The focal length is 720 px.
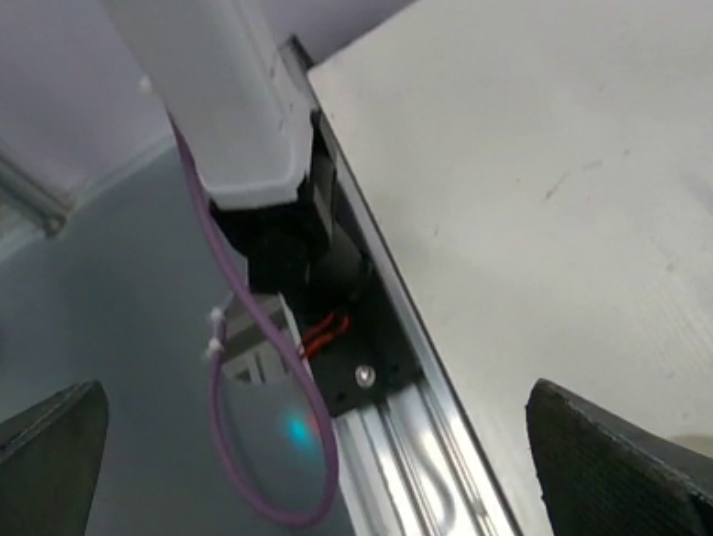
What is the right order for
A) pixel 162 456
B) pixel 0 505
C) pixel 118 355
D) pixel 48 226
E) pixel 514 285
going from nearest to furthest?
pixel 0 505 < pixel 514 285 < pixel 162 456 < pixel 118 355 < pixel 48 226

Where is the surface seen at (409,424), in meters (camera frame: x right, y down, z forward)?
(0.033, 0.100, 0.457)

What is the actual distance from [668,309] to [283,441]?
0.844ft

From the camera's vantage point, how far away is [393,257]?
1.744 ft

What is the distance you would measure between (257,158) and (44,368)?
37.9cm

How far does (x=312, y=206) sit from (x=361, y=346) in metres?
0.122

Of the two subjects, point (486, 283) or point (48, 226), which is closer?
point (486, 283)

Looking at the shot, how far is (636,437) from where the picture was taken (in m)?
0.110

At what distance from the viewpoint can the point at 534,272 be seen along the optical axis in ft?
1.562

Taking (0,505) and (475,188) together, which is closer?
(0,505)

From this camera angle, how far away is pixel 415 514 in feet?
1.394

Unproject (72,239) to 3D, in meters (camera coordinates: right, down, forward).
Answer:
(-0.285, -0.029, 0.711)

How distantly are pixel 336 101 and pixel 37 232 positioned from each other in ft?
1.146

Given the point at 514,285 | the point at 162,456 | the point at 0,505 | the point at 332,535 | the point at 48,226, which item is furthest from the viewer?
the point at 48,226

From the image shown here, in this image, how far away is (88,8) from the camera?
0.621m

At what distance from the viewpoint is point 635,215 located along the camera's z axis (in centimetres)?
46.5

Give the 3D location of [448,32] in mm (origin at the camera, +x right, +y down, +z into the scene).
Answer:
(77, -201, 629)

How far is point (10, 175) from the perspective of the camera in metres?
0.689

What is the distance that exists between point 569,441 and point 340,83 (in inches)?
22.54

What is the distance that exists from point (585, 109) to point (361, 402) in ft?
0.856

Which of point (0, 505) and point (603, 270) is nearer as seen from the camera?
point (0, 505)

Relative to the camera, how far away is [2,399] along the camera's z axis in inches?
25.17

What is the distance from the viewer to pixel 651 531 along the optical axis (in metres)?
0.093
